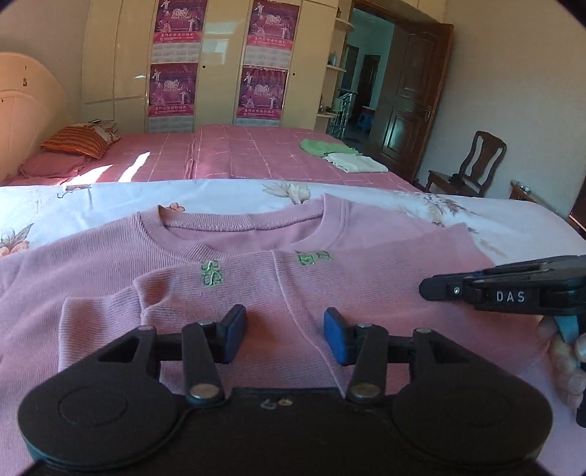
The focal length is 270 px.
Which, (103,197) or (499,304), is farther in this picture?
(103,197)

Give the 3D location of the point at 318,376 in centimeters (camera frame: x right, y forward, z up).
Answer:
(1.6, 12.8, -6.4)

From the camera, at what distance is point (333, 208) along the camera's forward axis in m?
0.27

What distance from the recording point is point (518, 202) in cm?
51.9

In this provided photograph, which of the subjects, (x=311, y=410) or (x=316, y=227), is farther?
(x=316, y=227)

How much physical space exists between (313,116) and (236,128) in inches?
37.45

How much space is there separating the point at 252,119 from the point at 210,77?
512 mm

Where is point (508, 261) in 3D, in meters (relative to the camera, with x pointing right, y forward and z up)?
(0.292, 0.275, -0.015)

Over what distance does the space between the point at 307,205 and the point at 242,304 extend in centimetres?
14.7

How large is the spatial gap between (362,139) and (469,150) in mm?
2320

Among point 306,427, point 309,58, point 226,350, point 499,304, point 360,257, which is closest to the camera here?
point 306,427

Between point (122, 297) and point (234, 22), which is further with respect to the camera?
point (234, 22)

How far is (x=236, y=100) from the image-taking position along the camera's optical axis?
1.92 m

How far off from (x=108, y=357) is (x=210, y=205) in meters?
0.20

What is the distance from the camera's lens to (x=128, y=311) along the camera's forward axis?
134mm

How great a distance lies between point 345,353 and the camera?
0.10m

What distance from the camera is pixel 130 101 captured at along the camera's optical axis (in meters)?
1.62

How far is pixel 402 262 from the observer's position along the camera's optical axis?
219mm

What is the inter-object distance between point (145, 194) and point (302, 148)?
1.21m

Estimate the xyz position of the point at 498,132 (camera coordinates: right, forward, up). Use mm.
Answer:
(1765, 1624, 987)

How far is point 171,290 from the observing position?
15.3 cm

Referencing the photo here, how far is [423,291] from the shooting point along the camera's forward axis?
18.8cm

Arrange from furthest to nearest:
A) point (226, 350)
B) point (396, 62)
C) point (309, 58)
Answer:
point (396, 62)
point (309, 58)
point (226, 350)
